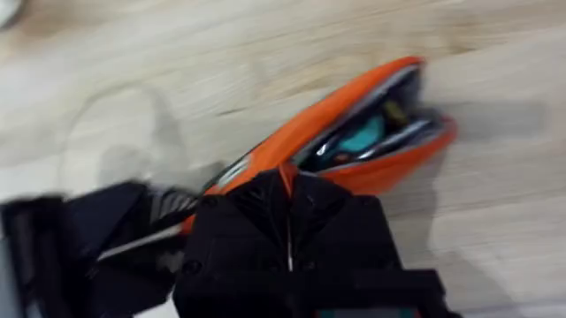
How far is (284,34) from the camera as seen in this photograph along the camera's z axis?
32.5 cm

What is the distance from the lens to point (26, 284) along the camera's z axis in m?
0.187

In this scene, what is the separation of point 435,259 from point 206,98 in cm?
27.2

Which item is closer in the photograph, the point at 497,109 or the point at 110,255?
the point at 110,255

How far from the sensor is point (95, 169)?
37.4 cm

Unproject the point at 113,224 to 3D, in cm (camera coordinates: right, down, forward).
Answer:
(-11.4, 4.7, 21.3)

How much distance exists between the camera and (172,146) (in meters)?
0.352

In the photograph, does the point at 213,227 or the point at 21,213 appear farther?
the point at 21,213

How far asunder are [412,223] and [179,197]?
0.667 ft

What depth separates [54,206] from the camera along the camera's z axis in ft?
0.680

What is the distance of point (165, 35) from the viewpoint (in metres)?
0.357

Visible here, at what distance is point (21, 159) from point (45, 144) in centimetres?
4.1

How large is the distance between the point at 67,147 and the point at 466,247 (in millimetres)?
439

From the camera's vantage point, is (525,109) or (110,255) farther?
(525,109)

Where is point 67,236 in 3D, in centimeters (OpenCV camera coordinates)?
(-13.9, 5.2, 20.5)

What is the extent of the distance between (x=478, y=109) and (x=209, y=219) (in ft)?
0.831

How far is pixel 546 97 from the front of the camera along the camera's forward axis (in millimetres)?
272

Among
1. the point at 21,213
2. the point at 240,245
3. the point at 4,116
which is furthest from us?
the point at 4,116

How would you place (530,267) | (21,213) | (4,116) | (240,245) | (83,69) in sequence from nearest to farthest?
(240,245) → (21,213) → (530,267) → (83,69) → (4,116)

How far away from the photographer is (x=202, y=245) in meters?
0.138

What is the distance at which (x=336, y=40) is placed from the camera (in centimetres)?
31.3

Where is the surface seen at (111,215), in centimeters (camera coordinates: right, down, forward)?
(-11.7, 4.1, 21.6)

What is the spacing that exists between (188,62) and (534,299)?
0.392 meters
